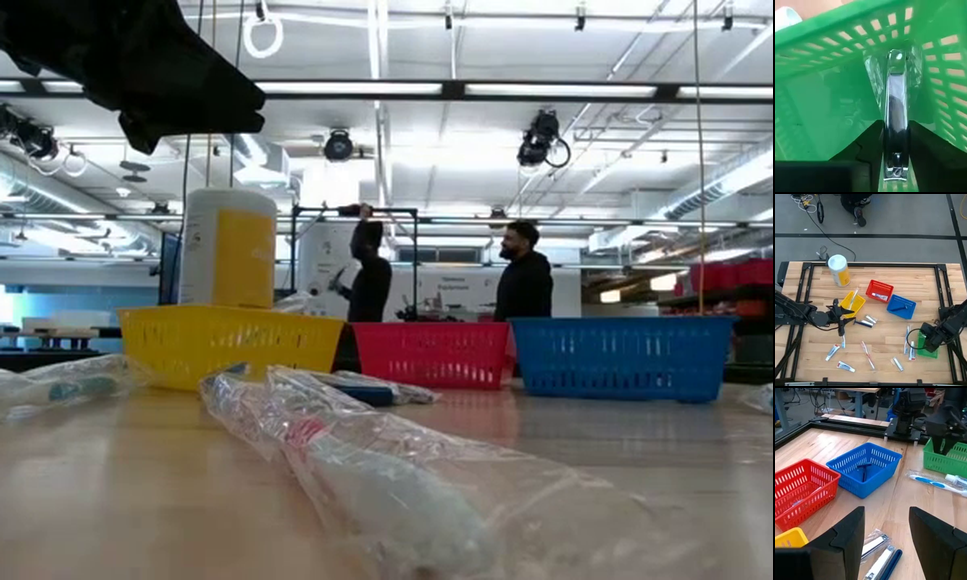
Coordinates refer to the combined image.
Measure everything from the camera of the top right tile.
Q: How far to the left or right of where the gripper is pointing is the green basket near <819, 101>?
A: 5.5 cm left
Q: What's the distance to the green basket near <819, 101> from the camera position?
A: 12.4 cm
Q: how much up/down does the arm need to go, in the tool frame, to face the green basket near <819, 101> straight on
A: 0.9 cm up
